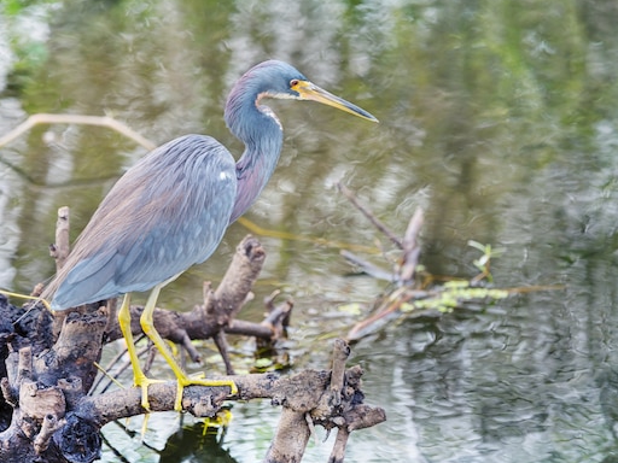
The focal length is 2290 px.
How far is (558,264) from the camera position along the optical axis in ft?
41.8

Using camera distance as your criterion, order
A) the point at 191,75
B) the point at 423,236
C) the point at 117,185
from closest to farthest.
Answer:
1. the point at 117,185
2. the point at 423,236
3. the point at 191,75

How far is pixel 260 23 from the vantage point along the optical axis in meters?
18.6

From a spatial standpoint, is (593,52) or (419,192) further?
(593,52)

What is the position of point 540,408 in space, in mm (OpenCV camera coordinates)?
(1036, 793, 10259)

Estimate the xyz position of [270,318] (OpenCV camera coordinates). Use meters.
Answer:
(-0.18, 0.42, 11.05)

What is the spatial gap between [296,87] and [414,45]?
9445mm

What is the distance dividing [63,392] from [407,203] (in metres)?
6.55

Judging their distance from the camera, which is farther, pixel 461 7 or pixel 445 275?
pixel 461 7

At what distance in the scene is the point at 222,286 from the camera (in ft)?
33.2

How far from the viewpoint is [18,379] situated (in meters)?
7.74

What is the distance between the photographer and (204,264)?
42.0 ft

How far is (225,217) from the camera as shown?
8605 mm

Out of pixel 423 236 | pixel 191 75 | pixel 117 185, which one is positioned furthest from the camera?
pixel 191 75

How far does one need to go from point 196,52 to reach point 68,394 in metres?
10.1

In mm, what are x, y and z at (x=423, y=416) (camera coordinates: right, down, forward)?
(503, 817, 10100)

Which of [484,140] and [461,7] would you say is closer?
[484,140]

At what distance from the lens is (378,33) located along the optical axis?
18694 millimetres

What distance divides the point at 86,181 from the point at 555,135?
3488mm

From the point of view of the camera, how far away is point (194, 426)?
9.92m

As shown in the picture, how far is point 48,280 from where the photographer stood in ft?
31.6

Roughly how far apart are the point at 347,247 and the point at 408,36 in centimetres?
568

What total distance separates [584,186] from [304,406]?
7119 mm
